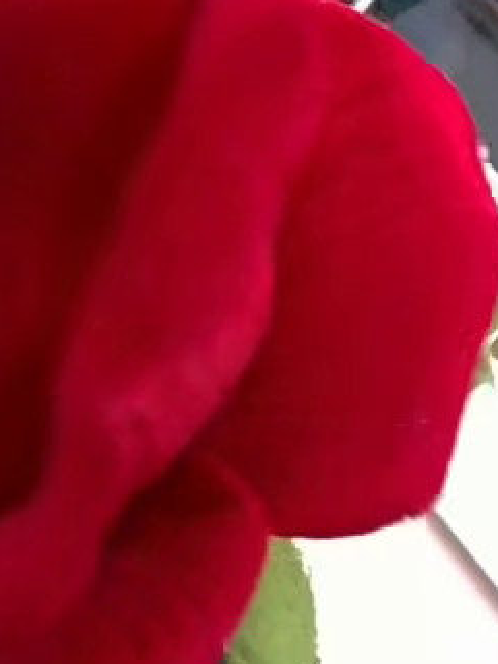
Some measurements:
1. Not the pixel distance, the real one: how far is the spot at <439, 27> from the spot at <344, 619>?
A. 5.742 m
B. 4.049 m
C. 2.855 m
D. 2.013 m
B
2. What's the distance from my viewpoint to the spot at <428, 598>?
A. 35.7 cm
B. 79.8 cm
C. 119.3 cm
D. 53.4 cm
D
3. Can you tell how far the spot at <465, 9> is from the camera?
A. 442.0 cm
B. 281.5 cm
A
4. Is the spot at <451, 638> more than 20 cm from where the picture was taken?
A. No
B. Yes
B
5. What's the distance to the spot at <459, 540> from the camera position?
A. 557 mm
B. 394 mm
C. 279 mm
A
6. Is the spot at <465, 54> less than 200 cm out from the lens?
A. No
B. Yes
A
